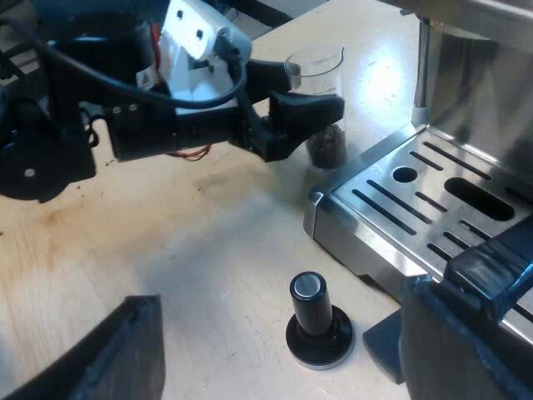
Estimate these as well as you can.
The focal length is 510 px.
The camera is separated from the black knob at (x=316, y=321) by 34.9 centimetres.
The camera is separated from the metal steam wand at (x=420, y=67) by 38.8 centimetres.
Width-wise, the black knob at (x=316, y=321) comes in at 4.6 centimetres.
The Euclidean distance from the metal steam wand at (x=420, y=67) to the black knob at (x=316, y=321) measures 20.5 centimetres.
